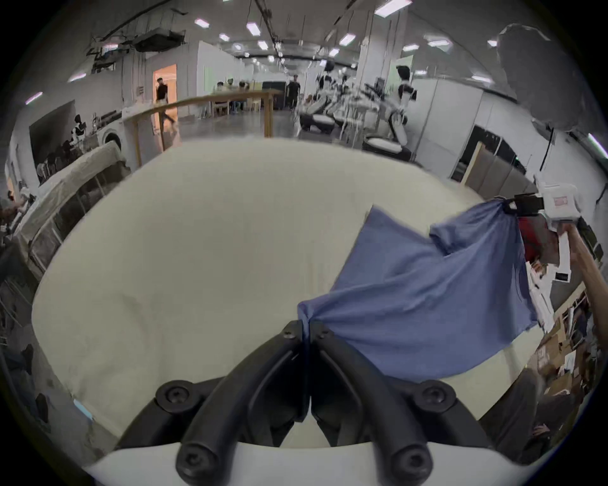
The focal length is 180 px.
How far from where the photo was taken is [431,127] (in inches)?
85.04

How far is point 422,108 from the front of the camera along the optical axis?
2.204 metres

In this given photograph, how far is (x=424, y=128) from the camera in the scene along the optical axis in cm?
232.4

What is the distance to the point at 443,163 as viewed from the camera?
2130 mm
